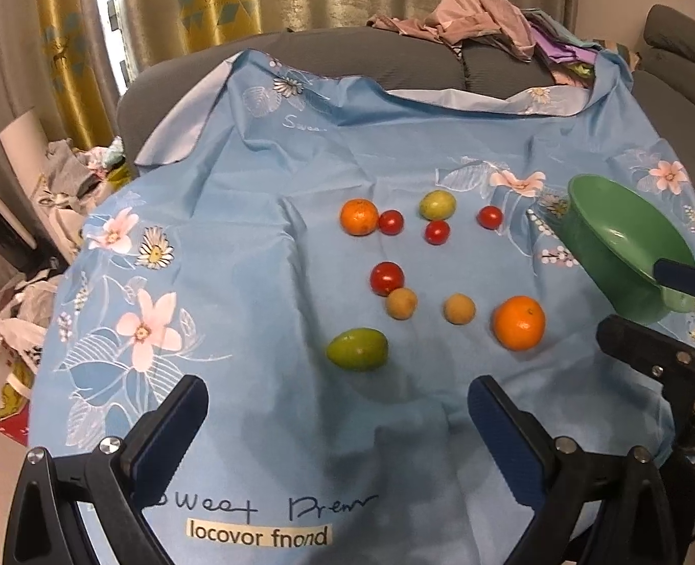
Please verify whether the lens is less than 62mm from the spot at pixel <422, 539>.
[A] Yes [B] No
[B]
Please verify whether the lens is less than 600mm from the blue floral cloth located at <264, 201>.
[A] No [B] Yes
[B]
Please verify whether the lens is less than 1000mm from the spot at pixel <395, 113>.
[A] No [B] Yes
[B]
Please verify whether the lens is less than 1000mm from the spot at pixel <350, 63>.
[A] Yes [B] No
[A]
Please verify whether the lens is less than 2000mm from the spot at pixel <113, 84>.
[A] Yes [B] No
[A]
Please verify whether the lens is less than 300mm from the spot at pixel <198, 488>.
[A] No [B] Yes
[B]
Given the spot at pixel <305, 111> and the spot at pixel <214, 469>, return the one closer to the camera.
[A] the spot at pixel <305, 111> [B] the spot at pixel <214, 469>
[B]
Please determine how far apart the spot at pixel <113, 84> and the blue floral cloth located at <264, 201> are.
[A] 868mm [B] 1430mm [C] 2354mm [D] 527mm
[A]
